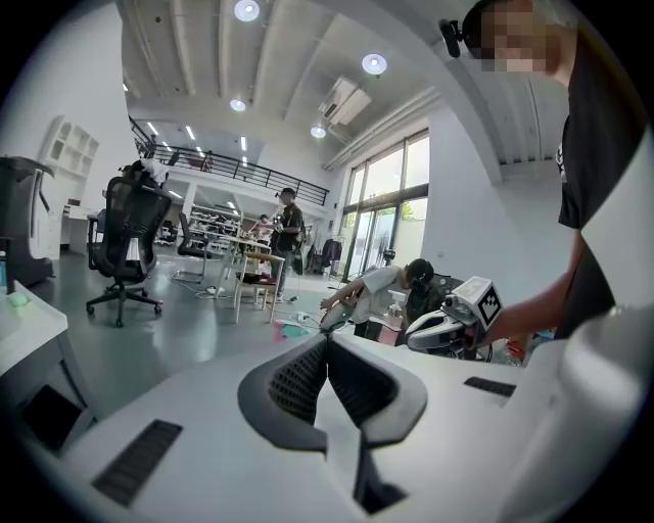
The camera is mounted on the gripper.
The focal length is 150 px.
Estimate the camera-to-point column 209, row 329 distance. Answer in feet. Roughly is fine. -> roughly 4 ft
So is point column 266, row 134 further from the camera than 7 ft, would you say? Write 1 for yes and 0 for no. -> 1
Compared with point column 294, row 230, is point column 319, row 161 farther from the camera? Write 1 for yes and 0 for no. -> 1
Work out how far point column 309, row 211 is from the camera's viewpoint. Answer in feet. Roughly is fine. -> roughly 21 ft
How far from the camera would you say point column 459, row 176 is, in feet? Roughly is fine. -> roughly 7 ft
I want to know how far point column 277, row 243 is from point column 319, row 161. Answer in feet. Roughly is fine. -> roughly 20 ft
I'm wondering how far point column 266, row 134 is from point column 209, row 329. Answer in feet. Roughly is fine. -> roughly 24 ft
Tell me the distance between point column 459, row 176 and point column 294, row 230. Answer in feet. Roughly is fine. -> roughly 10 ft
